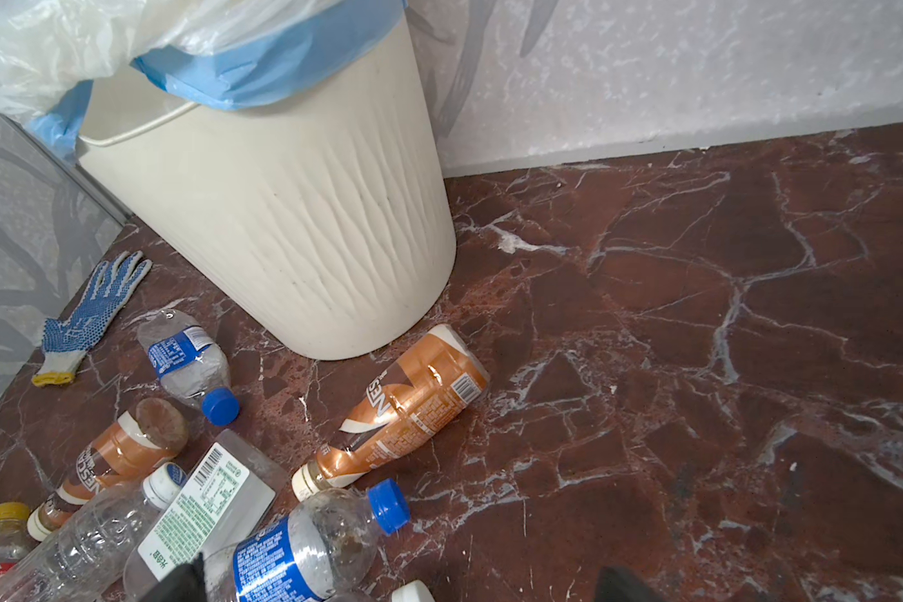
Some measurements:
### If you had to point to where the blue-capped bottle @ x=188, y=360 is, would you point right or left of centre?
Left.

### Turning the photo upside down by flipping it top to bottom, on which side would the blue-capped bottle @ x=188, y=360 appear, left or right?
Left.

